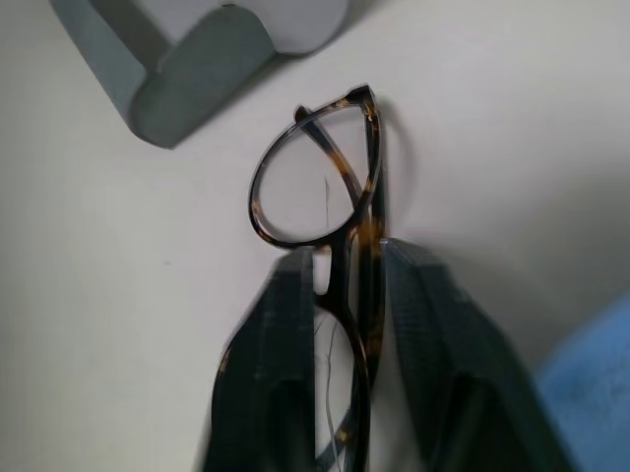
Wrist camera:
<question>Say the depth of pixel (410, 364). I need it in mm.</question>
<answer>It's roughly 78mm from the lens.</answer>
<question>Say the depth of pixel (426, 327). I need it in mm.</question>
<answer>It's roughly 68mm from the lens.</answer>
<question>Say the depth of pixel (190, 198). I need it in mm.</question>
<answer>It's roughly 147mm from the lens.</answer>
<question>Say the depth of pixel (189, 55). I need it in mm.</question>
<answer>It's roughly 136mm from the lens.</answer>
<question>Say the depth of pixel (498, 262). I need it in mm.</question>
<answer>It's roughly 117mm from the lens.</answer>
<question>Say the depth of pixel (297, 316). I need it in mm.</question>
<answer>It's roughly 69mm from the lens.</answer>
